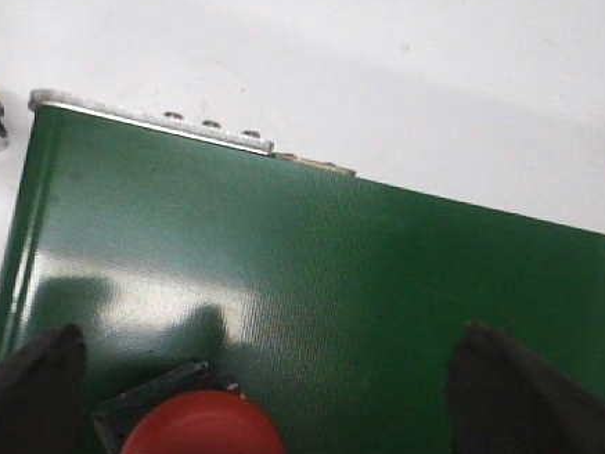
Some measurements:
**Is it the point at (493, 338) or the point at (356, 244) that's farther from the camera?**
point at (356, 244)

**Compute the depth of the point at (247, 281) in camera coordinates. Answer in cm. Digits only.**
22.9

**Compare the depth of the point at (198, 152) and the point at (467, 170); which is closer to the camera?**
point at (198, 152)

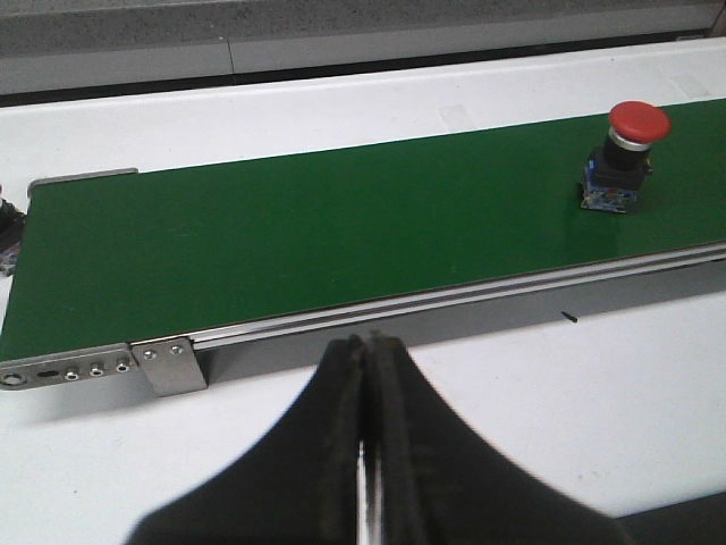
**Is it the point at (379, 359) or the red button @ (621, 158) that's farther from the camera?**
red button @ (621, 158)

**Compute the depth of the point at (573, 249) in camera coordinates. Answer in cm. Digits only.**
38.6

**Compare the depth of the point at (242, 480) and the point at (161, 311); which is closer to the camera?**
point at (242, 480)

